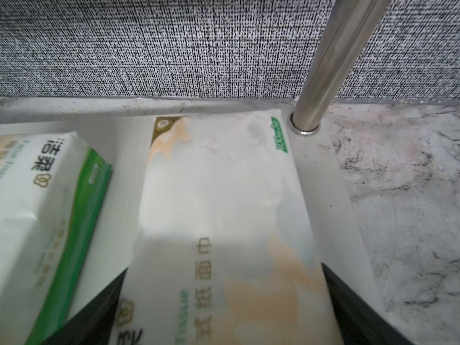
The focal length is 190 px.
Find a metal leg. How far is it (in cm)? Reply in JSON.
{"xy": [331, 59], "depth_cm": 12.2}
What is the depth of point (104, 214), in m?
0.155
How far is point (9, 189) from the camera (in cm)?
10.7
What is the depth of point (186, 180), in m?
0.093
